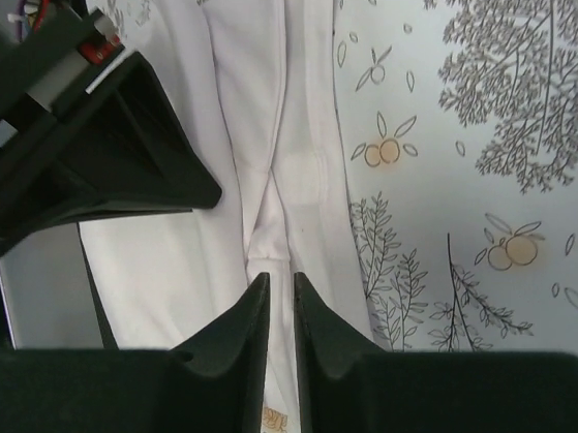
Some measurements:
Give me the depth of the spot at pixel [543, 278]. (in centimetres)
Depth: 13.4 cm.

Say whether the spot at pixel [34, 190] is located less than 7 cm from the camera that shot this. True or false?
False.

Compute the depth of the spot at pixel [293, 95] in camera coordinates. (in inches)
About 7.8 in.

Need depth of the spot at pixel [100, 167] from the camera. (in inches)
Estimated at 6.0 in.

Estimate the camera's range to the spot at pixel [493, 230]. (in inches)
Roughly 5.6 in from the viewpoint.

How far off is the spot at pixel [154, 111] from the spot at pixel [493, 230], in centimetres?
I'd say 14.6 cm.

